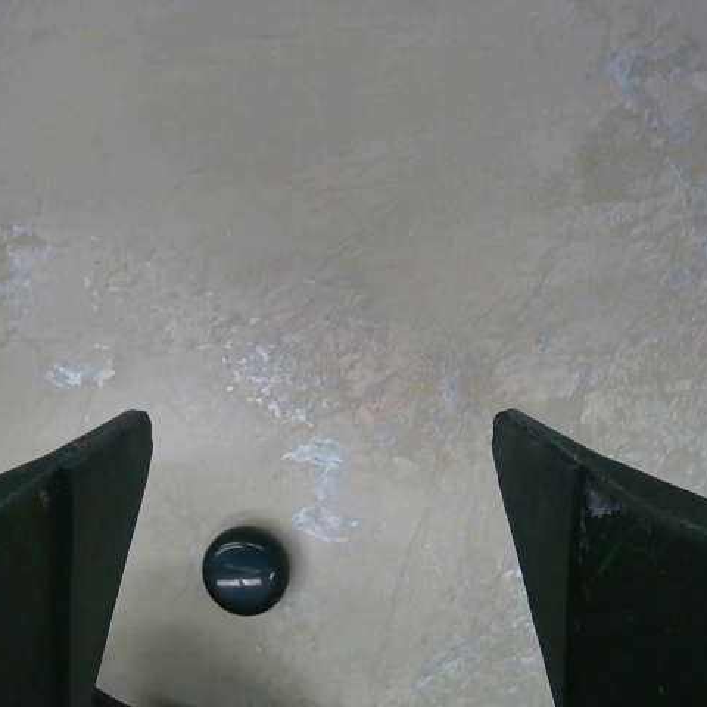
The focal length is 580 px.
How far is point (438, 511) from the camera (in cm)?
31.3
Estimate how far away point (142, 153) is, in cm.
33.2
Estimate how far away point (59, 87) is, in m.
0.339
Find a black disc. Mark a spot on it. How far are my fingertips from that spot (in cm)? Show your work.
Where the fingertips would meet: at (320, 422), depth ~ 15.0 cm
Black disc: at (245, 563), depth ~ 31.2 cm
Forward = object depth - fingertip depth = 31.2 - 15.0 = 16.2 cm
Right of the fingertips ~ -4.2 cm
Down from the fingertips ~ 9.3 cm
Straight-line distance = sqrt(forward**2 + right**2 + down**2) = sqrt(16.2**2 + (-4.2)**2 + 9.3**2) = 19.1 cm
